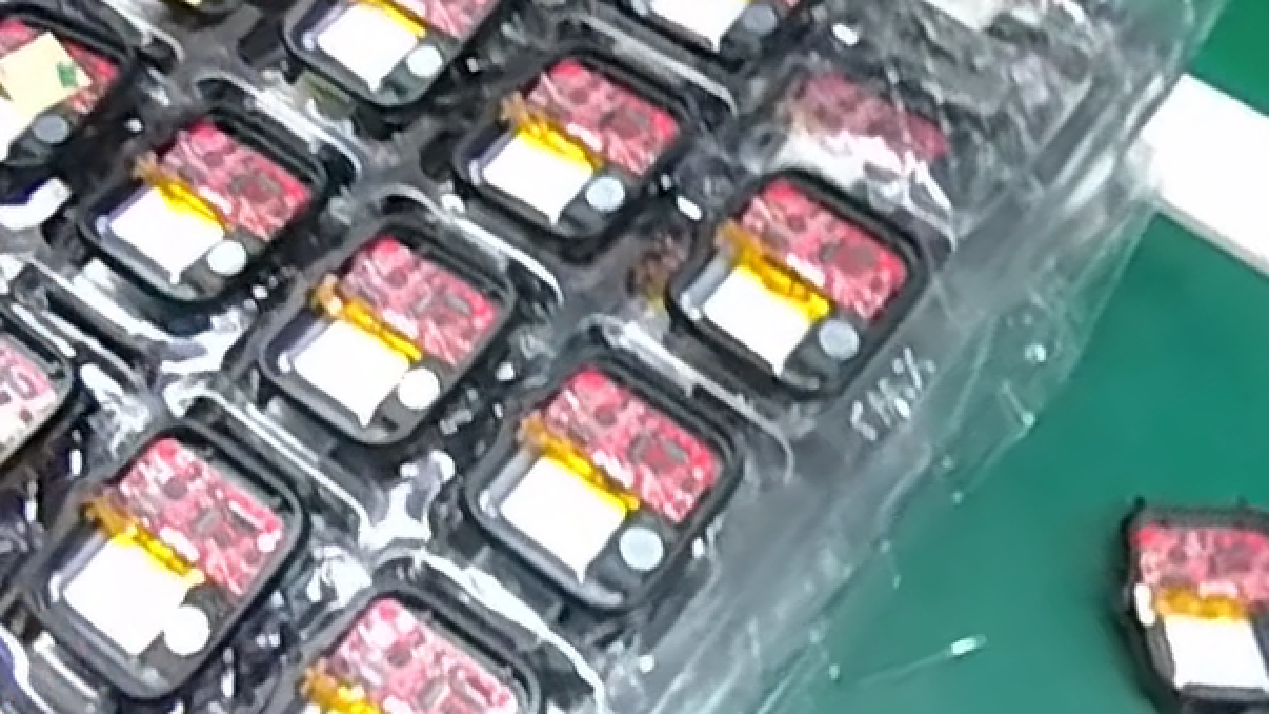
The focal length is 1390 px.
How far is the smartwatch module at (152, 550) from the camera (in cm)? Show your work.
Opposite edges: (239, 465), (77, 659)
True size ≈ 4.3 cm
Apparent size = √((239 - 77)² + (659 - 465)²) = 253 px
Depth = focal length × true size / apparent size = 1390 × 4.3 / 253 = 23.6 cm
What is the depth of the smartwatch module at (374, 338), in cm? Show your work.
Opposite edges: (450, 253), (323, 424)
True size ≈ 4.0 cm
Apparent size = √((450 - 323)² + (424 - 253)²) = 213 px
Depth = focal length × true size / apparent size = 1390 × 4.0 / 213 = 26.1 cm
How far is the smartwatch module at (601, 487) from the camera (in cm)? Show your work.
Opposite edges: (663, 401), (536, 573)
True size ≈ 3.7 cm
Apparent size = √((663 - 536)² + (573 - 401)²) = 214 px
Depth = focal length × true size / apparent size = 1390 × 3.7 / 214 = 24.0 cm
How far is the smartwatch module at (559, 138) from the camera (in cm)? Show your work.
Opposite edges: (631, 72), (527, 227)
True size ≈ 3.7 cm
Apparent size = √((631 - 527)² + (227 - 72)²) = 187 px
Depth = focal length × true size / apparent size = 1390 × 3.7 / 187 = 27.5 cm
